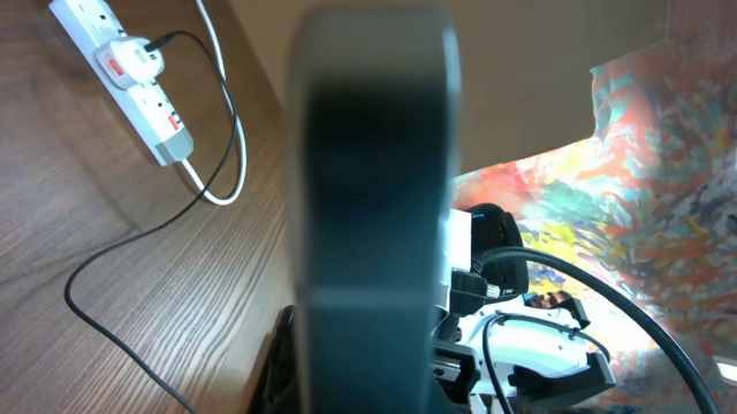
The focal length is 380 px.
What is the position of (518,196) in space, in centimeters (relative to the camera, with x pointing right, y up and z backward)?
(106.0, 8.5, -263.7)

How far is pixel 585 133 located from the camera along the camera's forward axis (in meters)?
0.834

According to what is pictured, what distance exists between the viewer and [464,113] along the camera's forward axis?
33.04 inches

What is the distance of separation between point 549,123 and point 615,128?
1.935 m

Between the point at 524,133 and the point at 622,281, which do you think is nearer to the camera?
the point at 524,133

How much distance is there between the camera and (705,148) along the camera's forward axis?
2.336m

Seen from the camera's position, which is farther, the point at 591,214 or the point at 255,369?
the point at 591,214

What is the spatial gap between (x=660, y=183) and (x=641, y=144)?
345 millimetres

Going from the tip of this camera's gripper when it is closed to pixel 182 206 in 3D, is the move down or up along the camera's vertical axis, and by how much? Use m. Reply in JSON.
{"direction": "up", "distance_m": 0.036}

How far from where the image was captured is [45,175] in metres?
0.344

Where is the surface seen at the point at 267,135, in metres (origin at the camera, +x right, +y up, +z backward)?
(-0.206, 0.149, -0.759)

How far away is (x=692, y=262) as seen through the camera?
278.2 cm

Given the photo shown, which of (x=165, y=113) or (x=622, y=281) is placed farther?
(x=622, y=281)

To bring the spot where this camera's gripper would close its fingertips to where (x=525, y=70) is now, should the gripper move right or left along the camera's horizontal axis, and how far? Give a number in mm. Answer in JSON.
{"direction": "right", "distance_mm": 331}

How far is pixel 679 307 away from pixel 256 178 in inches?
145.37

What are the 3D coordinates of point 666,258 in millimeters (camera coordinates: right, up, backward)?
(2247, -380, -2790)

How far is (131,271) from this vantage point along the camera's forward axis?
0.402 m

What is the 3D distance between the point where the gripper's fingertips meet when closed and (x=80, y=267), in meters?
0.377

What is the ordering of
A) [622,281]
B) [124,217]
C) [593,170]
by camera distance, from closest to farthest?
[124,217] < [593,170] < [622,281]

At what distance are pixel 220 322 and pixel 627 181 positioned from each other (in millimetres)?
2823

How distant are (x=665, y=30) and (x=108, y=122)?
954mm

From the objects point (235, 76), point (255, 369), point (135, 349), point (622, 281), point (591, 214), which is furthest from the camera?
point (622, 281)

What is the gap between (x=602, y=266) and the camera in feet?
9.455

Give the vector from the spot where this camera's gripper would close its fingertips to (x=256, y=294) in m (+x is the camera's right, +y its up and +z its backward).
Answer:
(-0.180, -0.106, -0.504)

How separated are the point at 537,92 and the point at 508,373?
60.9 cm

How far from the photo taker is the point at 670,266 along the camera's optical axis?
9.252 feet

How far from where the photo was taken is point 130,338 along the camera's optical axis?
1.255ft
